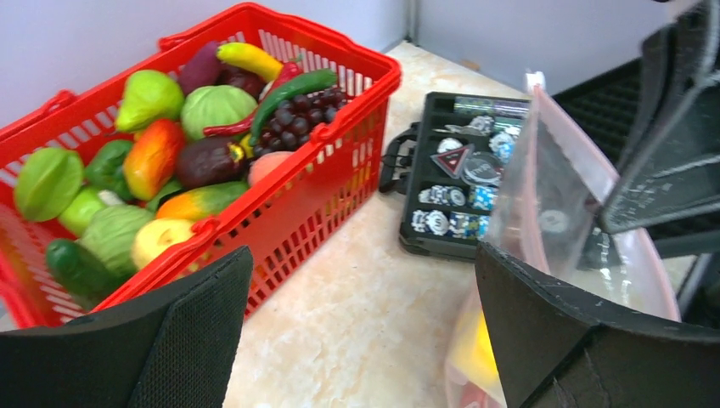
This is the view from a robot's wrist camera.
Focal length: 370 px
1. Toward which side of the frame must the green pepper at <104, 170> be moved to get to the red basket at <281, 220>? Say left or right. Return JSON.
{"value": "right"}
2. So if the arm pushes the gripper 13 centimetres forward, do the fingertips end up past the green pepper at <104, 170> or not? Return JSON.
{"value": false}
